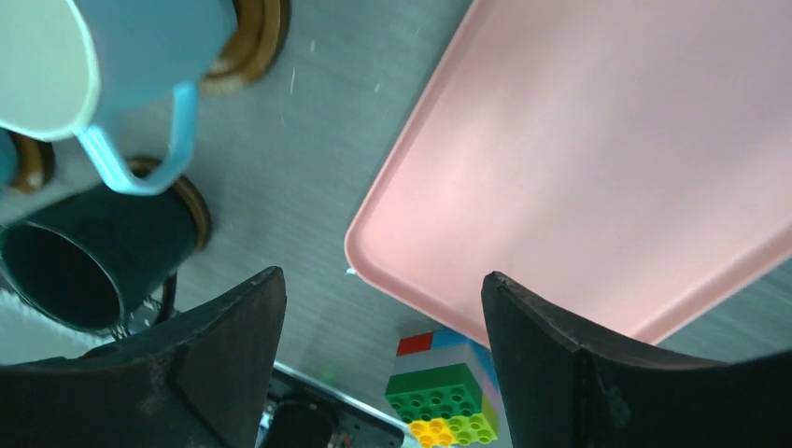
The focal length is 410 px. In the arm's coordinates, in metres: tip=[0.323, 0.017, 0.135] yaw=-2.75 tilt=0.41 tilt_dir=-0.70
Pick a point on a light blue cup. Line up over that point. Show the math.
Light blue cup: pixel (100, 55)
Where the gripper would land: (423, 164)
Offset right in the picture ≈ -0.096 m
Offset up in the picture ≈ 0.073 m
Picture right, in the arm's axes = (cos(yaw), sin(yaw)) = (cos(-2.75), sin(-2.75)) = (-0.924, -0.382)
Picture up, in the arm's axes = (-sin(yaw), cos(yaw)) = (0.382, -0.924)
Move = offset right × picture right + offset up × picture up = -0.096 × (-0.924, -0.382) + 0.073 × (0.382, -0.924) = (0.117, -0.031) m
Goal = tip + move = (0.323, 0.017) + (0.117, -0.031) = (0.440, -0.014) m
Length of the move = √(0.117² + (-0.031)²) = 0.121 m
Lined up before moving (within 0.02 m)? 0.121 ≥ 0.02, so no
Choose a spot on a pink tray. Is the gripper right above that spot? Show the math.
Pink tray: pixel (586, 173)
Where the gripper would land: (423, 164)
Offset right in the picture ≈ 0.096 m
Offset up in the picture ≈ 0.002 m
Picture right, in the arm's axes = (cos(yaw), sin(yaw)) = (cos(-2.75), sin(-2.75)) = (-0.924, -0.382)
Picture up, in the arm's axes = (-sin(yaw), cos(yaw)) = (0.382, -0.924)
Move = offset right × picture right + offset up × picture up = 0.096 × (-0.924, -0.382) + 0.002 × (0.382, -0.924) = (-0.088, -0.039) m
Goal = tip + move = (0.323, 0.017) + (-0.088, -0.039) = (0.235, -0.022) m
Length of the move = √((-0.088)² + (-0.039)²) = 0.096 m
Lined up (within 0.02 m)? 0.096 ≥ 0.02, so no
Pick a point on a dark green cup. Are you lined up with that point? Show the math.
Dark green cup: pixel (94, 249)
Where the gripper would land: (423, 164)
Offset right in the picture ≈ -0.182 m
Offset up in the picture ≈ -0.038 m
Picture right, in the arm's axes = (cos(yaw), sin(yaw)) = (cos(-2.75), sin(-2.75)) = (-0.924, -0.382)
Picture up, in the arm's axes = (-sin(yaw), cos(yaw)) = (0.382, -0.924)
Move = offset right × picture right + offset up × picture up = -0.182 × (-0.924, -0.382) + (-0.038) × (0.382, -0.924) = (0.154, 0.105) m
Goal = tip + move = (0.323, 0.017) + (0.154, 0.105) = (0.477, 0.122) m
Length of the move = √(0.154² + 0.105²) = 0.186 m
Lined up (within 0.02 m)? 0.186 ≥ 0.02, so no
